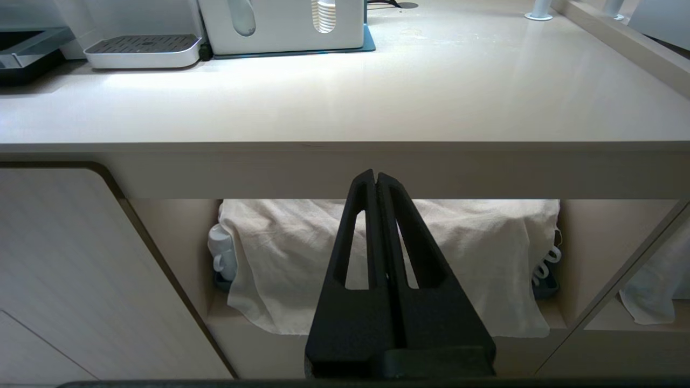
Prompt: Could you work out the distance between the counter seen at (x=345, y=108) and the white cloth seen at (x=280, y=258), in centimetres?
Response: 40.6 cm

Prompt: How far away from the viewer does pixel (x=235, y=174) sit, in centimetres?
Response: 46.7 cm

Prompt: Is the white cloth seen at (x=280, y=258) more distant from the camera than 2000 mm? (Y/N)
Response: N

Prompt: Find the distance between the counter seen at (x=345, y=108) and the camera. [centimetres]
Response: 48.8 cm

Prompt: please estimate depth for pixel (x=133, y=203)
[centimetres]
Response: 53.4 cm

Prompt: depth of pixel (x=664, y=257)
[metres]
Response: 0.738 m

